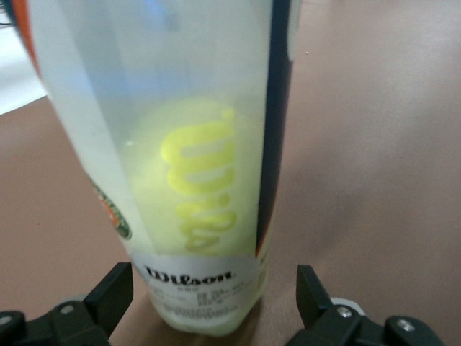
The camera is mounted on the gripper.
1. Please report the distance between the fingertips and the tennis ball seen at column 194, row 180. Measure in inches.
4.1 inches
